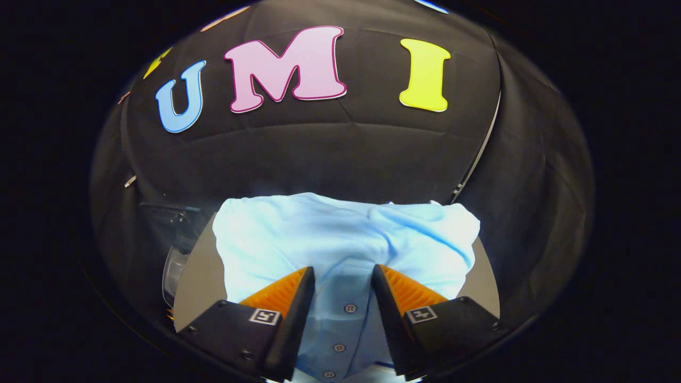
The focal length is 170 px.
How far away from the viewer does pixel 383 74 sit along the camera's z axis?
0.339 m

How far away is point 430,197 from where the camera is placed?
0.667 meters

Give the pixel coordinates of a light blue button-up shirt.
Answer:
(340, 239)

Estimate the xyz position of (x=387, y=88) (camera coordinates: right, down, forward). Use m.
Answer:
(0.115, -0.342, 0.369)

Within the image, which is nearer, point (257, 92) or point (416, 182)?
point (257, 92)

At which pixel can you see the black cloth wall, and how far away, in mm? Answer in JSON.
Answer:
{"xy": [340, 153], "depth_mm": 521}

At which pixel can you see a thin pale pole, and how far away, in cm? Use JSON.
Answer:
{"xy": [478, 153], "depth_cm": 51.0}

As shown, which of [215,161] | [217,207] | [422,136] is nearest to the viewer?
[422,136]

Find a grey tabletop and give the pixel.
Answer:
(196, 276)

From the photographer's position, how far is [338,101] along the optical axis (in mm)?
402

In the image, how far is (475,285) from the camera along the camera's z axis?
4.96 inches

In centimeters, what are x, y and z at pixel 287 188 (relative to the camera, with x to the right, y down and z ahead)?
(-21.3, -4.5, 61.5)

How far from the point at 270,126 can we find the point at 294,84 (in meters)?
0.163

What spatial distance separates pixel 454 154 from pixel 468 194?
0.241 metres

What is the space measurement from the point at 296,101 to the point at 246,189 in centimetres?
43.3

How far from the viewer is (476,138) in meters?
0.460

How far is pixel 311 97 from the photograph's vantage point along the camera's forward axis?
0.387 meters

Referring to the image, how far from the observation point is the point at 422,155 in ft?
1.713

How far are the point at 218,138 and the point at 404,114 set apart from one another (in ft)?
1.989

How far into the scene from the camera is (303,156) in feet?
1.716

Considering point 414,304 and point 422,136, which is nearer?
point 414,304
